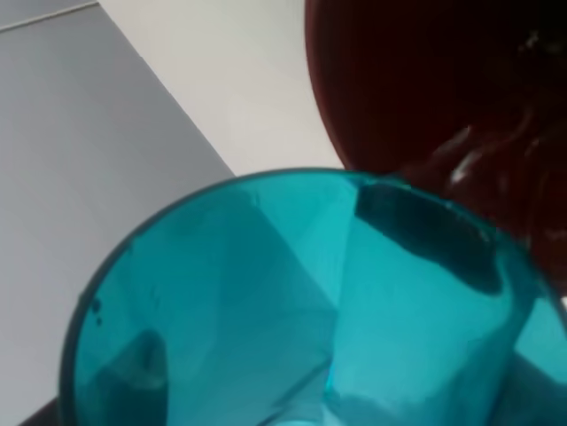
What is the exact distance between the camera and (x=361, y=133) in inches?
5.34

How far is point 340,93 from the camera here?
13.0cm

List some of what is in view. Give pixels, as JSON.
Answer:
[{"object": "teal cup", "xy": [283, 311]}, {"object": "red cup", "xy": [416, 89]}]

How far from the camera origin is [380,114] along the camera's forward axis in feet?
0.457
